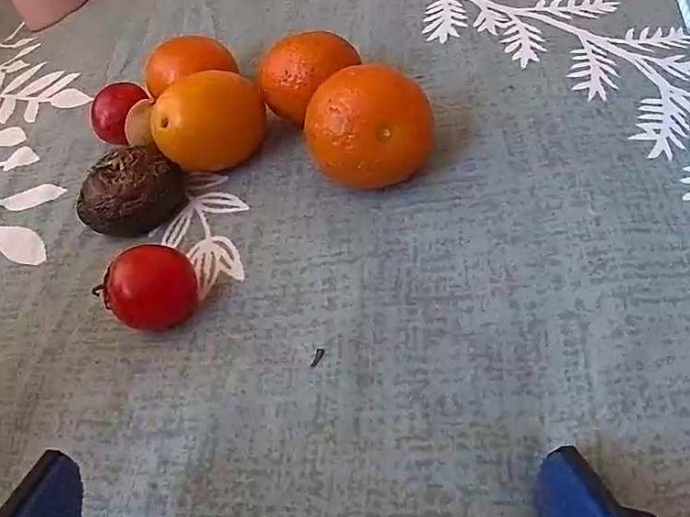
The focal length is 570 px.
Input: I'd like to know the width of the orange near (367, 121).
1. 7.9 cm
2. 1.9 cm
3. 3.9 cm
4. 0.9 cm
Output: 3
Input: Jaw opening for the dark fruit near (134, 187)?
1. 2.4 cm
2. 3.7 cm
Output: 2
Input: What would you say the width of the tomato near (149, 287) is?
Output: 2.8 cm
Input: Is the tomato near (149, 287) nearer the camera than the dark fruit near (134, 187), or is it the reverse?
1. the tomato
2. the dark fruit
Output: 1
